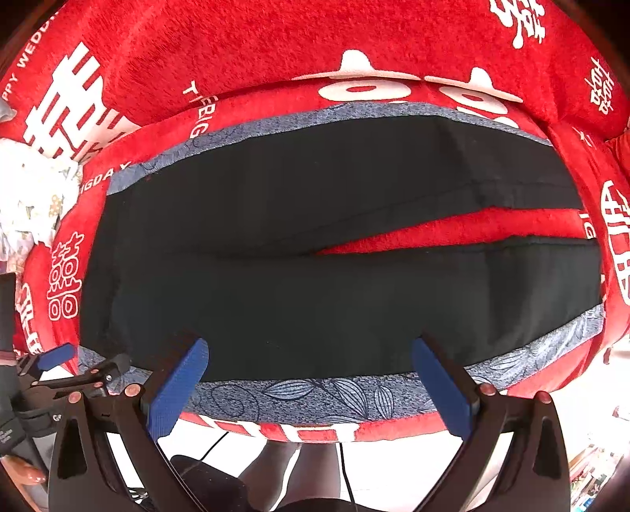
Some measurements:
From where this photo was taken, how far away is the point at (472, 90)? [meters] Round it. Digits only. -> 0.26
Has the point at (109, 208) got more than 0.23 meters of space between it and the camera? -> yes
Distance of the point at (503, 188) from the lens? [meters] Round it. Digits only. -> 0.20
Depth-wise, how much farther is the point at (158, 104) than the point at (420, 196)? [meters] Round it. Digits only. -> 0.10
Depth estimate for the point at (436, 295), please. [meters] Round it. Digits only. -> 0.19
